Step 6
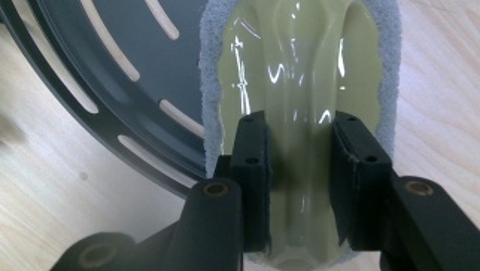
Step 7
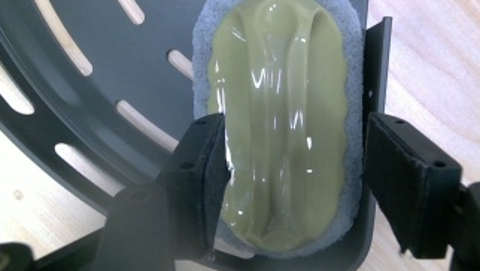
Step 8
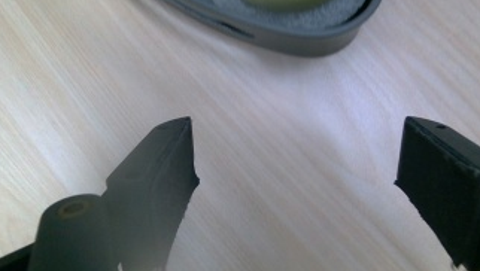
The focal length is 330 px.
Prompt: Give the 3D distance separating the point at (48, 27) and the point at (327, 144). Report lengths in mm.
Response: 166 millimetres.

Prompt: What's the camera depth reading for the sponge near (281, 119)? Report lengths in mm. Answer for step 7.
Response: 114 millimetres.

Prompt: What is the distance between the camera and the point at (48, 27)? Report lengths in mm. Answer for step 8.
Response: 186 millimetres.

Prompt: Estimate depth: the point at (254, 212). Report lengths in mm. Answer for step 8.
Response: 175 millimetres.

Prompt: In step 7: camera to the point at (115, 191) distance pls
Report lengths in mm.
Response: 194 millimetres.

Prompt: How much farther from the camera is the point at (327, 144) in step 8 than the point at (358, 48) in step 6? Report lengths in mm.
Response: 59 millimetres.

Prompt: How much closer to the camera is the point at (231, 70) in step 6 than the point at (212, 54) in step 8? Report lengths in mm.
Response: 52 millimetres.

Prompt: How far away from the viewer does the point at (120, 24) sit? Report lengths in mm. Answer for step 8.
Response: 180 millimetres.

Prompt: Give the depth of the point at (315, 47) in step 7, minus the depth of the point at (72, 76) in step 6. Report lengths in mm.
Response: -111 millimetres.

